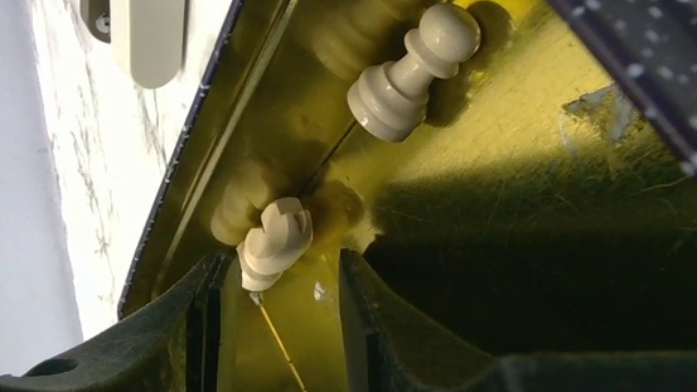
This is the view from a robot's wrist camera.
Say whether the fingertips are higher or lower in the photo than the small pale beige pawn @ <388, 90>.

The fingertips are lower in the photo.

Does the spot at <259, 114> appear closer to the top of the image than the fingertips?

Yes.

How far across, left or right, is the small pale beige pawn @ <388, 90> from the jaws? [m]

That's 0.021 meters to the right.

